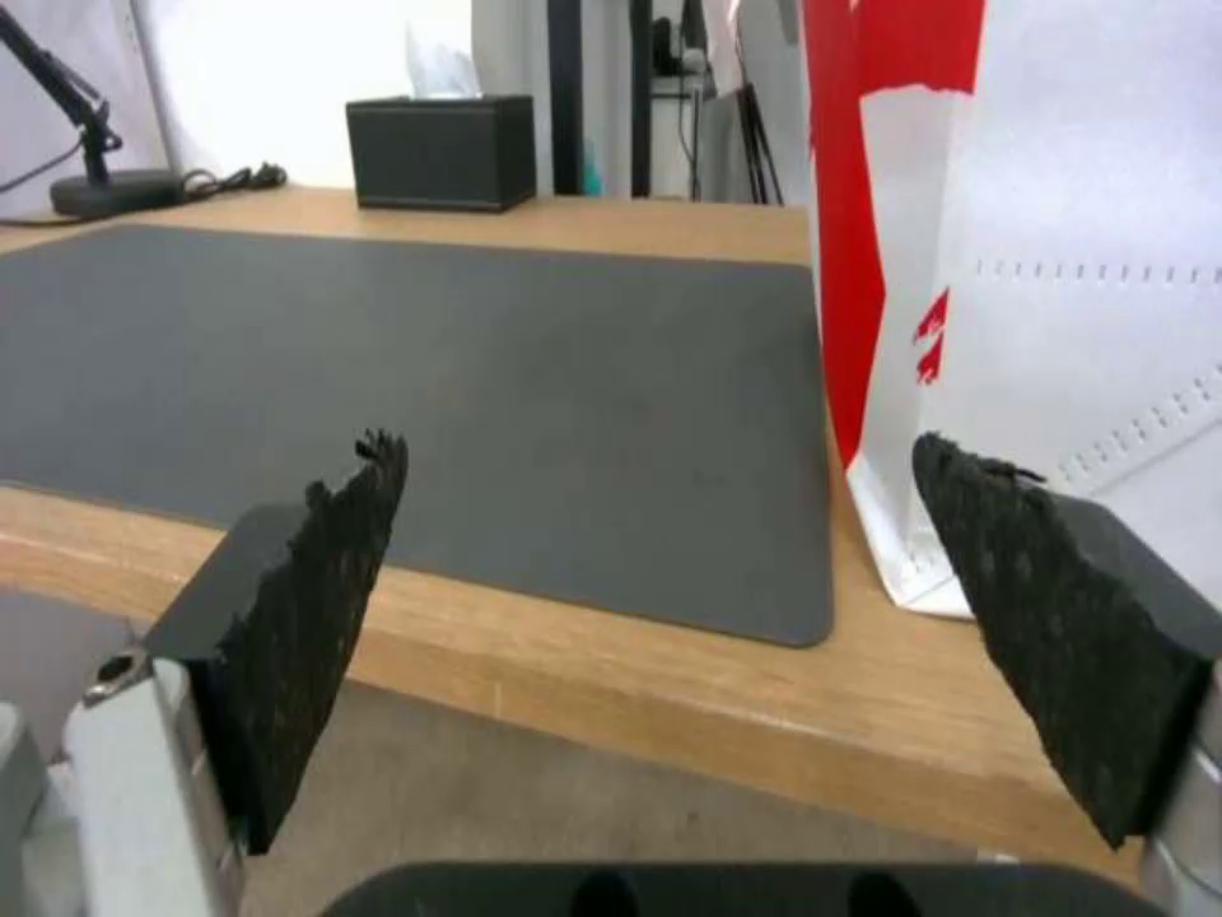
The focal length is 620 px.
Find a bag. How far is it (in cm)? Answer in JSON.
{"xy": [1016, 157], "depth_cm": 19.1}
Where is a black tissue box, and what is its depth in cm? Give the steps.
Position in the image: (430, 154)
Edge pixels: (353, 155), (534, 153)
Apparent size = √((534 - 353)² + (155 - 153)²) = 181 px
Actual size ≈ 22.7 cm
Depth = focal length · actual size / apparent size = 620 · 22.7 / 181 = 77.8 cm
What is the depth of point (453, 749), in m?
1.275
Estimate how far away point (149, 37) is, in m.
0.942
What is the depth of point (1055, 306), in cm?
20.0
